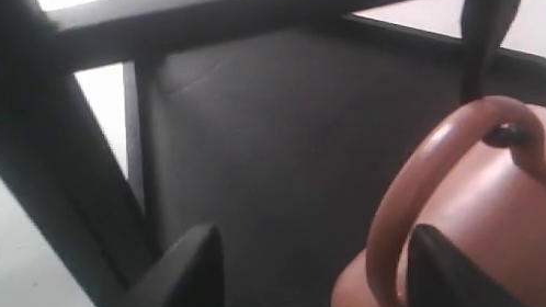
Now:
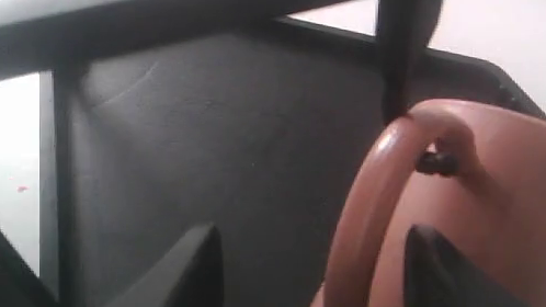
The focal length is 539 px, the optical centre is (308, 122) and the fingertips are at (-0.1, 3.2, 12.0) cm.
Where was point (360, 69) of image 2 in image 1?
[417, 63]
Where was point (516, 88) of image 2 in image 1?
out of view
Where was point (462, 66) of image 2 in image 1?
[522, 62]
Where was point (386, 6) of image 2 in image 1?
out of view
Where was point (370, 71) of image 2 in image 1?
[429, 66]
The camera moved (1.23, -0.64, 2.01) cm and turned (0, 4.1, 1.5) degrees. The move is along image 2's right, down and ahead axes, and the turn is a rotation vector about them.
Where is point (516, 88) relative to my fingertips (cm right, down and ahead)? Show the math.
Match in image 1: out of view, so can't triangulate
Depth by eye ≈ 27.9 cm
Right of the camera = (x − centre x) × depth / focal length = (516 − 308) × 27.9 / 539 = 10.8 cm
Down from the camera = (y − centre y) × depth / focal length = (88 − 122) × 27.9 / 539 = -1.8 cm
From the fingertips = (right, down, depth) − fingertips = (10.8, -1.8, 27.9) − (-0.1, 3.2, 12.0) = (10.9, -5.0, 15.9) cm
Between the fingers? no
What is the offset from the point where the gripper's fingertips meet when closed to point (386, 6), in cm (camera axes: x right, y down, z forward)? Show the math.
Match in image 1: out of view, so can't triangulate
Depth by eye ≈ 10.6 cm
Right of the camera = (x − centre x) × depth / focal length = (386 − 308) × 10.6 / 539 = 1.5 cm
Down from the camera = (y − centre y) × depth / focal length = (6 − 122) × 10.6 / 539 = -2.3 cm
From the fingertips = (right, down, depth) − fingertips = (1.5, -2.3, 10.6) − (-0.1, 3.2, 12.0) = (1.6, -5.5, -1.4) cm
Between the fingers? no
